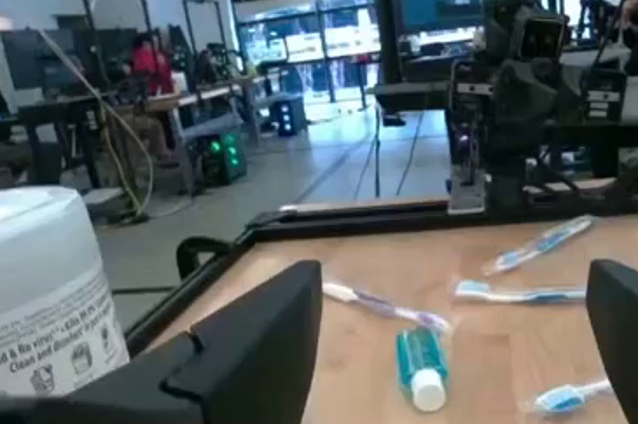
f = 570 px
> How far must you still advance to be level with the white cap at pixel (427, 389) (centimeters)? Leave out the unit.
23.0
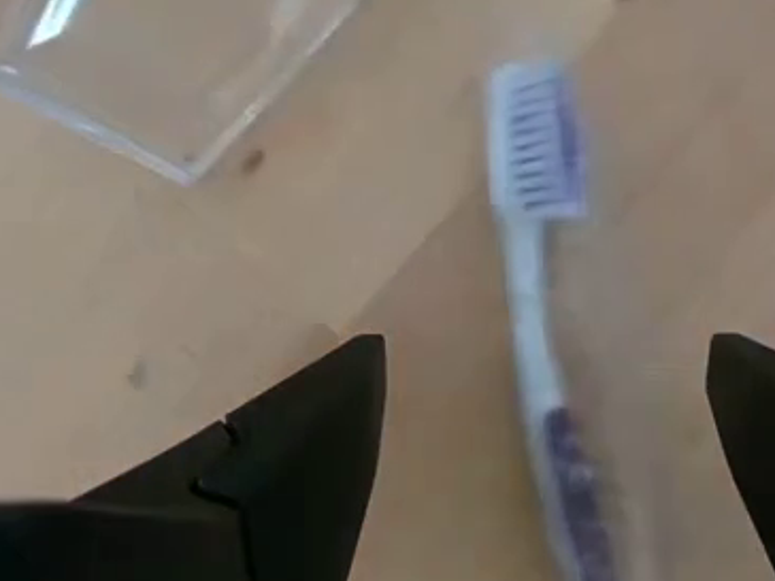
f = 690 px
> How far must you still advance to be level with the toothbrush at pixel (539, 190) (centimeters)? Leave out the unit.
2.8
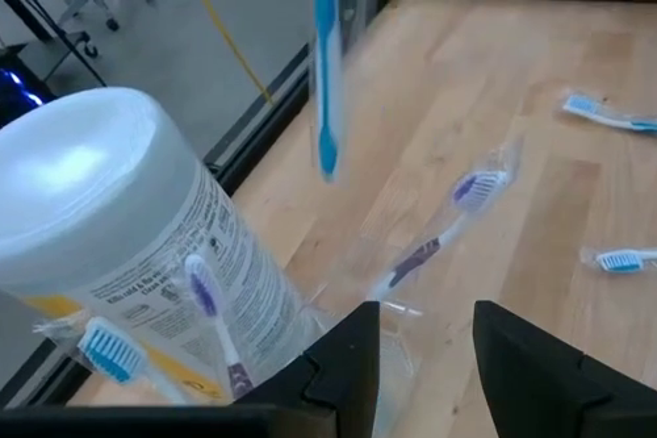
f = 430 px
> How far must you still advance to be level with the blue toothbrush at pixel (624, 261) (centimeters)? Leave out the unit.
20.1
